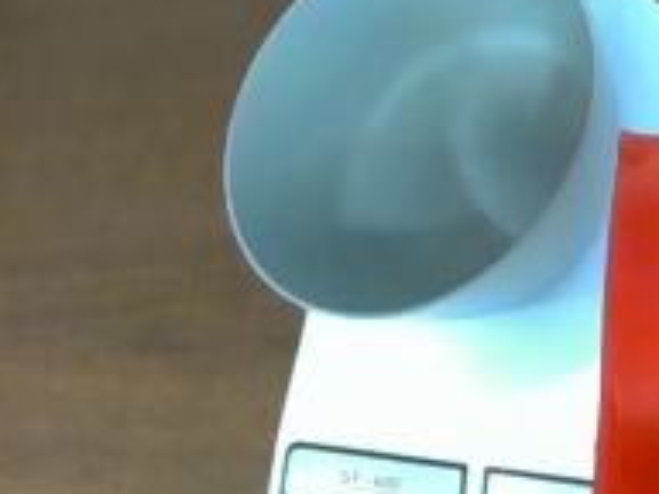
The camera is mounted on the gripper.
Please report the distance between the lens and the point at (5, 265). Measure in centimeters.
52.7 centimeters or so.
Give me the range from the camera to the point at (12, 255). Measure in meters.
0.528 meters or so.
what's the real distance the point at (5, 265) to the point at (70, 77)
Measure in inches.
About 3.6 inches.
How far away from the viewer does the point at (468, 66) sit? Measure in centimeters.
Estimated at 36.0 centimeters.
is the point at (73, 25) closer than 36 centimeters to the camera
No.
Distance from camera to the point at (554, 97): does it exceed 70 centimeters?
No.
